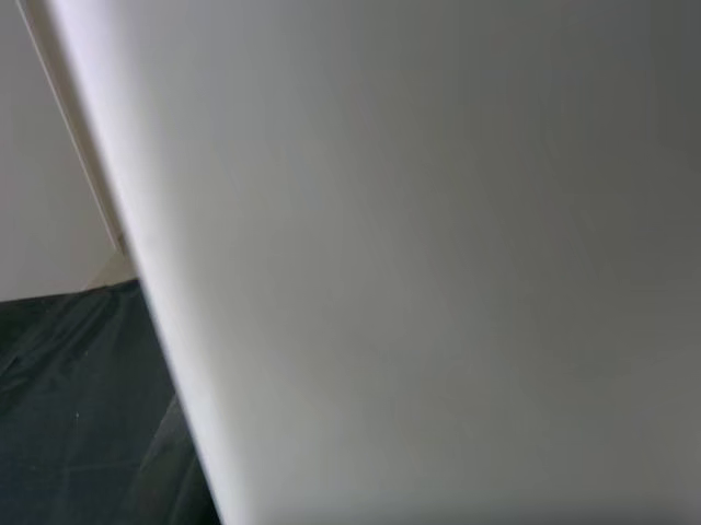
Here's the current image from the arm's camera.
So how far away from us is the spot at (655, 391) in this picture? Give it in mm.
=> 40mm
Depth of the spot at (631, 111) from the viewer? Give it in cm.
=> 3.1cm
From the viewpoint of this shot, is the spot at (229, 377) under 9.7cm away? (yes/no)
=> yes
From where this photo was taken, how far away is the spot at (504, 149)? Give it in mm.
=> 33mm
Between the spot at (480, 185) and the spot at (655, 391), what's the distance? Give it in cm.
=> 2.5cm
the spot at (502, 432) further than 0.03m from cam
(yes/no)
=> yes
